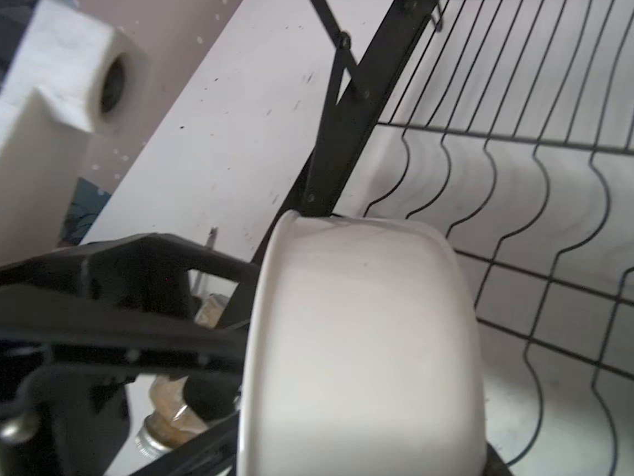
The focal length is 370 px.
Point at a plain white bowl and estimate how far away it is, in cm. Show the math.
Location: (363, 439)
Opposite edges: (242, 398), (482, 398)
Size in the image = 482 - 242 = 240 px
Physical size ≈ 4.9 cm
Depth = focal length * physical size / size in the image = 370 * 4.9 / 240 = 7.6 cm
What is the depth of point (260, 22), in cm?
55.0
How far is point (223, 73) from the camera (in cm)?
53.6
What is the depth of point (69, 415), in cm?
8.9
